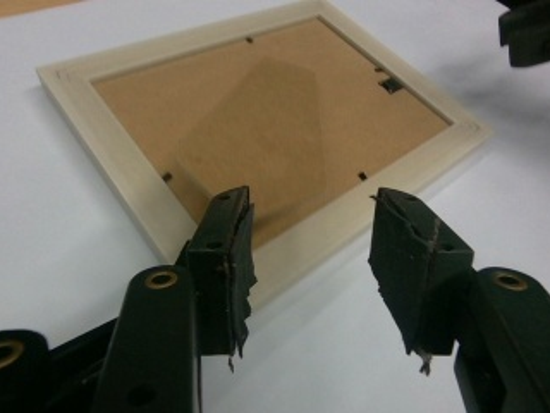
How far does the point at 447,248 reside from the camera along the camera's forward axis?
0.076 m

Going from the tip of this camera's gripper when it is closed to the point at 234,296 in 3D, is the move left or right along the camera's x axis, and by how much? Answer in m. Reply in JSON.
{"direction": "left", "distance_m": 0.020}

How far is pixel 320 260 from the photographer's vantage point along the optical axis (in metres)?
0.198

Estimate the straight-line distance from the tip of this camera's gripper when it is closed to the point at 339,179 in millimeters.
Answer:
123

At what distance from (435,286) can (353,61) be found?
266 mm

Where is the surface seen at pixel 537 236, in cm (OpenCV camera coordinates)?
(18.0, 2.1, 25.2)

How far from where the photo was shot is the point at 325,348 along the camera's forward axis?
7.32 inches

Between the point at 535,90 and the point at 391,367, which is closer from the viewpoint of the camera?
the point at 391,367

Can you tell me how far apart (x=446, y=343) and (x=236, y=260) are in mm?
48

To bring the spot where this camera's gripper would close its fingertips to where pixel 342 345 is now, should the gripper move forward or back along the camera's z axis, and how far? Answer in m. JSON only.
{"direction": "forward", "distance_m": 0.077}

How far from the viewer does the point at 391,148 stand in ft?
0.831

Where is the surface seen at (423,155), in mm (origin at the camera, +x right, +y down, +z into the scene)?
(101, -34, 251)

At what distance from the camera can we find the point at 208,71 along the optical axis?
26.7cm

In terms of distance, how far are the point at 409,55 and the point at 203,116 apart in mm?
224

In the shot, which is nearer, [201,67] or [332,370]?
[332,370]

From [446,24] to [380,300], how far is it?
34.4cm

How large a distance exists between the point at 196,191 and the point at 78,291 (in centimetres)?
7.7

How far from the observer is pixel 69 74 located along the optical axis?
237mm

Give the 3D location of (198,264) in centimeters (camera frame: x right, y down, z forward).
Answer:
(-1.6, 1.2, 7.8)

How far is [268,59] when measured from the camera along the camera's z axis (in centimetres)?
28.6

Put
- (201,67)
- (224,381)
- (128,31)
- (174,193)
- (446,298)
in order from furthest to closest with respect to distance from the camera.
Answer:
(128,31) → (201,67) → (174,193) → (224,381) → (446,298)

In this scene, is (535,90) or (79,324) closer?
(79,324)

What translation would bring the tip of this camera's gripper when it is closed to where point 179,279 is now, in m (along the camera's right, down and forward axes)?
(-0.030, 0.012, -0.038)

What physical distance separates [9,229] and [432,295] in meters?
0.206

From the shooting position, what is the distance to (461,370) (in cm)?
7.1

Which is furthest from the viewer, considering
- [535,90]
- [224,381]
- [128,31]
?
[535,90]

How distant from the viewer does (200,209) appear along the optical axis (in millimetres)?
201
